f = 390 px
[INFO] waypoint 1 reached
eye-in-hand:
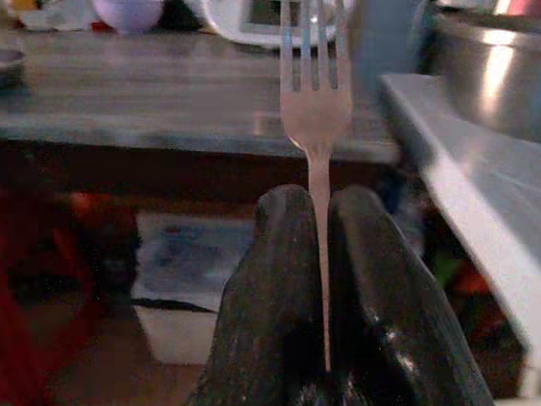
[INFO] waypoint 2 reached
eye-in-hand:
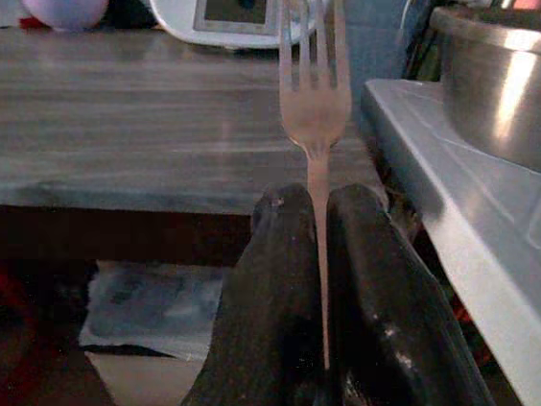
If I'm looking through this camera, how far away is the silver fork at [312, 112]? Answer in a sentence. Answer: The silver fork at [312, 112] sits about 0.123 m away.
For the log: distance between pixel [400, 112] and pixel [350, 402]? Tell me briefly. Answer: About 0.393 m apart.
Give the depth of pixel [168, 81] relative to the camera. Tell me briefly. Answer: Maybe 0.471 m.
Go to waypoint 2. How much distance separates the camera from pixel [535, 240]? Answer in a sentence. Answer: It's 0.223 m away.
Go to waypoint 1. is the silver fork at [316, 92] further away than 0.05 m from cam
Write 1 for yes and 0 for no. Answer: 1
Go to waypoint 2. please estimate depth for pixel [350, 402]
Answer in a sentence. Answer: The depth is 0.068 m.
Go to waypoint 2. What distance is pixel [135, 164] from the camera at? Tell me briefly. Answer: Somewhere near 0.280 m.
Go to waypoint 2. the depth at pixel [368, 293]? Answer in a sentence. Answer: It's 0.061 m away.
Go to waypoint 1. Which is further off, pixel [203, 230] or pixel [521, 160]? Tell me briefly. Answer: Probably pixel [203, 230].
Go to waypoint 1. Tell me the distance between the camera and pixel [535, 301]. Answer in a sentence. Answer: I'd say 0.205 m.
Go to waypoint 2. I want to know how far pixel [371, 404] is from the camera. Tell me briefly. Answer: Roughly 0.062 m.
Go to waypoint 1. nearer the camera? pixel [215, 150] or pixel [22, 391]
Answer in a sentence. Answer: Pixel [215, 150] sits closer.
